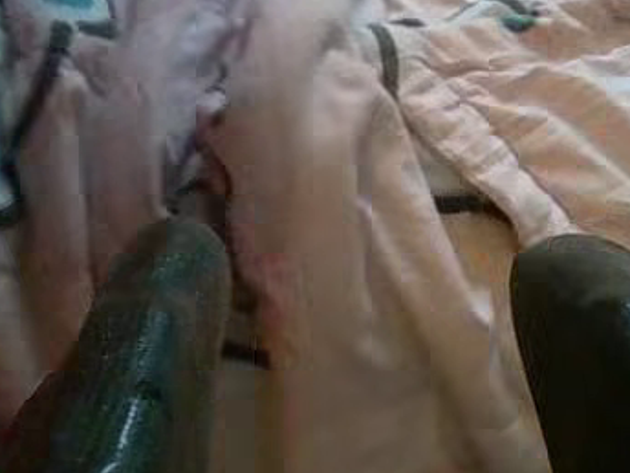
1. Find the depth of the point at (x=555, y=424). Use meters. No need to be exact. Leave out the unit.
0.09
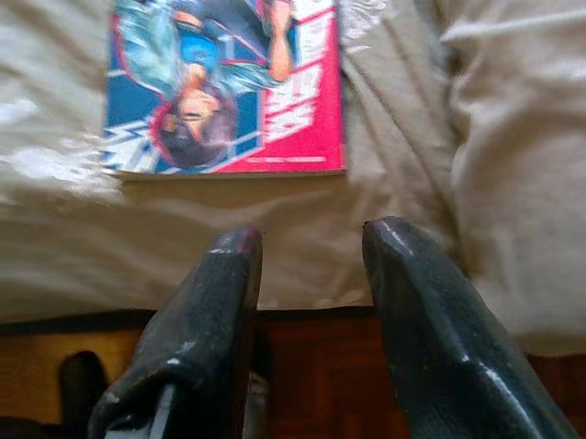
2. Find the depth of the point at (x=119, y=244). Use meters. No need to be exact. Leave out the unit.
0.25
